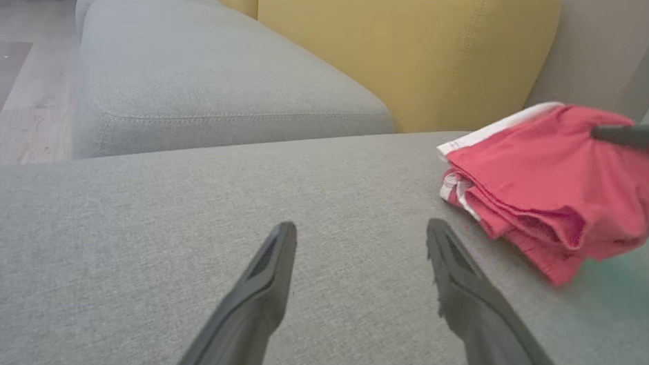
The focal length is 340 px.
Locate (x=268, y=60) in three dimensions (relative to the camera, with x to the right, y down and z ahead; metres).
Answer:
(-0.118, -0.262, 0.755)

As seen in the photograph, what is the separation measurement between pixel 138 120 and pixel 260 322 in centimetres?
50.7

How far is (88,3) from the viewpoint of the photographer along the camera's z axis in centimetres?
137.7

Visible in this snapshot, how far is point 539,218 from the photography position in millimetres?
231

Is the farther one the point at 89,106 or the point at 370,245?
the point at 89,106

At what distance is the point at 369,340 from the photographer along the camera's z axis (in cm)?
17.9

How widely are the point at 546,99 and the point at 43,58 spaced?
205.3cm

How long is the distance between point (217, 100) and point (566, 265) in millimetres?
520

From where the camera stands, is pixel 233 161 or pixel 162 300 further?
pixel 233 161

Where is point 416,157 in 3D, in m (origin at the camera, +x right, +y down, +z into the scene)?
(0.114, -0.031, 0.410)

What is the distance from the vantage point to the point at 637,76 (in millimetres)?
637

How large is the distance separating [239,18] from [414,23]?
28.12 inches

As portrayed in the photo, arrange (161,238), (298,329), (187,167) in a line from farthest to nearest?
(187,167) > (161,238) > (298,329)

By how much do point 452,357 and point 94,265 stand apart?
0.689 ft

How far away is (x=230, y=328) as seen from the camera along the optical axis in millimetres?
69

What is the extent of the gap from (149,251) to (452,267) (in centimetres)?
19.5

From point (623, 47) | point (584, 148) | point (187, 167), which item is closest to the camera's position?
point (584, 148)

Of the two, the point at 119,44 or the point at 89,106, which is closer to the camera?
the point at 89,106

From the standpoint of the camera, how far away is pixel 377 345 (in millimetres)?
178

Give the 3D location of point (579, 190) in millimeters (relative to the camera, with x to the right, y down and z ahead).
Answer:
(191, 6, 233)

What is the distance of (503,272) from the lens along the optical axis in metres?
0.24

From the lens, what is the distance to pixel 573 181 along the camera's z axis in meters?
0.24

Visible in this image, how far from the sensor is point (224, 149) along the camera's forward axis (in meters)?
0.38
